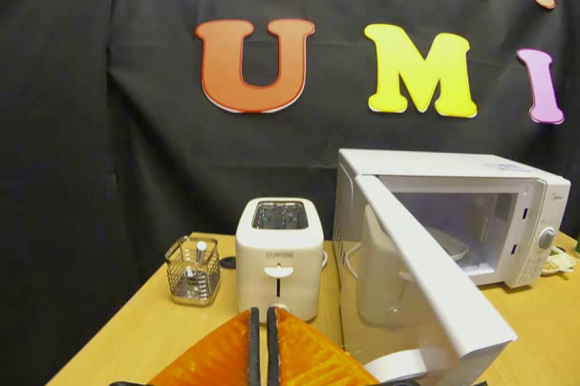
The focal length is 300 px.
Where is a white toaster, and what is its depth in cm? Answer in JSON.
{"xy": [280, 253], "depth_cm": 37.2}
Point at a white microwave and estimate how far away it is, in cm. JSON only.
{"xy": [523, 201], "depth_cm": 38.3}
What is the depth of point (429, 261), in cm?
15.8
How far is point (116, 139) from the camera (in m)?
0.715
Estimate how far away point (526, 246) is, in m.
0.385
